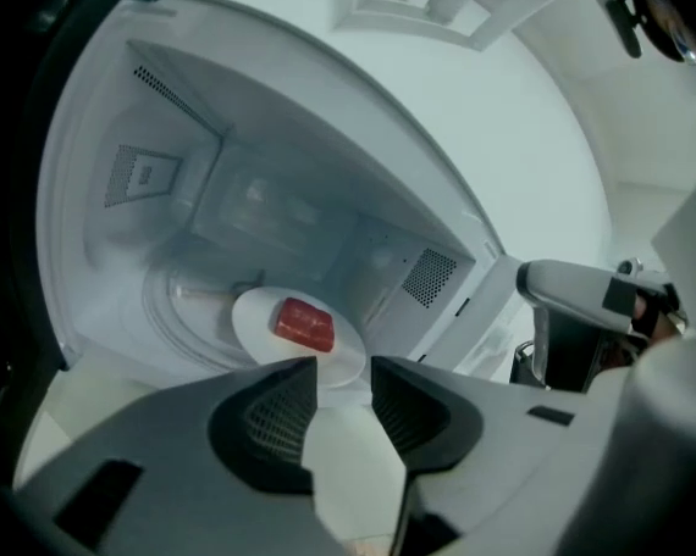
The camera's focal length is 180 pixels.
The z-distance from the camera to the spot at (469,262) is 156 millimetres.
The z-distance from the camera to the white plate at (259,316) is 166 millimetres.
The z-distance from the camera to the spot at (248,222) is 271 millimetres.
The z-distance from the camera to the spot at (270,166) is 243 millimetres.
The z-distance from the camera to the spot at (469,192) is 110 millimetres.
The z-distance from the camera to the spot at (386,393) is 98 millimetres.
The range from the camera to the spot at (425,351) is 188 millimetres.
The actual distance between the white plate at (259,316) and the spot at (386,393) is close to 131 millimetres.
